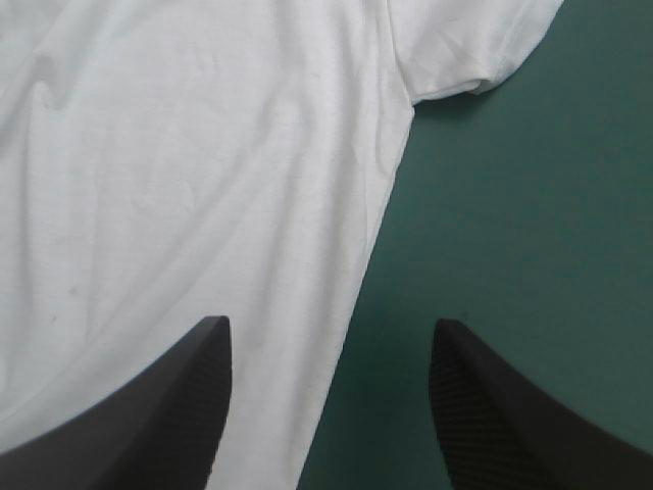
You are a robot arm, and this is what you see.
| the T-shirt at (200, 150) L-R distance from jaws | left 6.4 centimetres |
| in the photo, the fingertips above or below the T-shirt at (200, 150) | below |
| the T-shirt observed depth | 25.1 centimetres |
